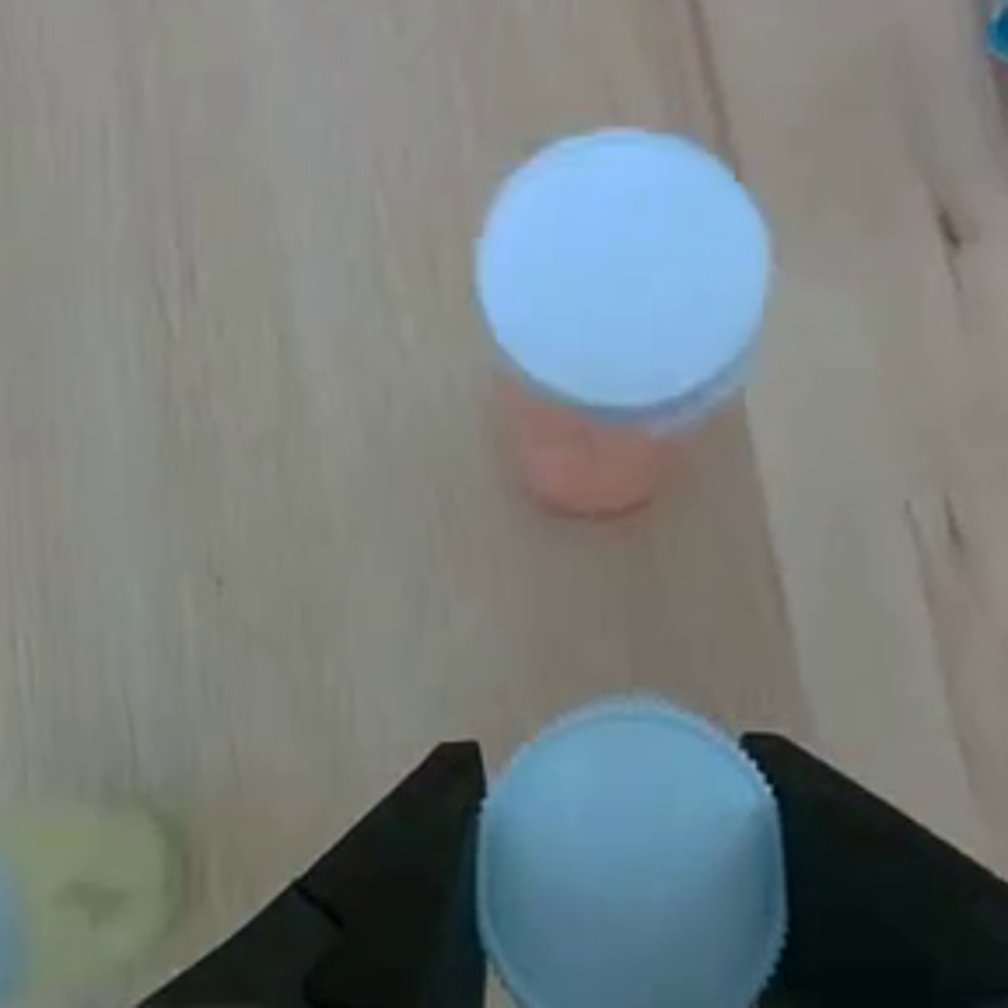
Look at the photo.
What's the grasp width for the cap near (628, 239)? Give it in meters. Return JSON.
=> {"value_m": 0.026}
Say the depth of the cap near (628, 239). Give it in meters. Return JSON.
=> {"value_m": 0.100}
